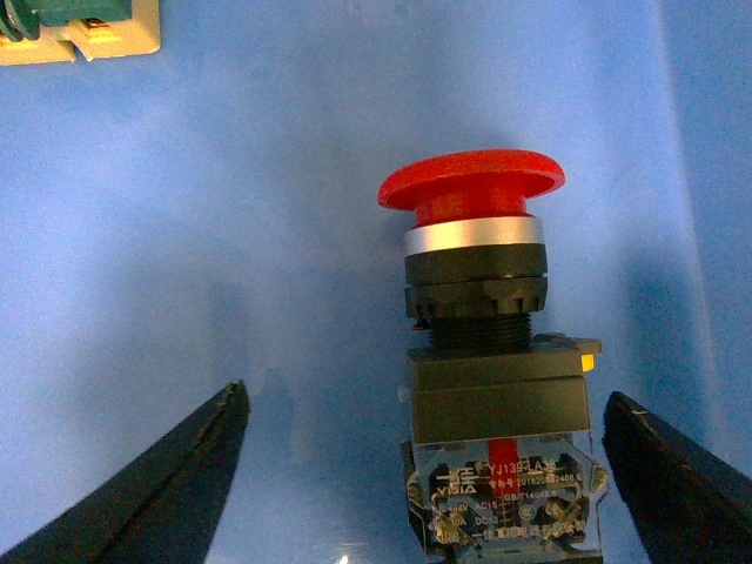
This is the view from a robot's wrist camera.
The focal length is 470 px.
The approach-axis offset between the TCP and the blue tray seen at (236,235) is 33 mm.
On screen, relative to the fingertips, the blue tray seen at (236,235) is higher.
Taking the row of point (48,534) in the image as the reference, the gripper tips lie above it.
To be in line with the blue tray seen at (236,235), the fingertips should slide 44 mm left.
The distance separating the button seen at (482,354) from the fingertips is 23 mm.
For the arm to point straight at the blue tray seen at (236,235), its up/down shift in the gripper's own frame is 21 mm up.
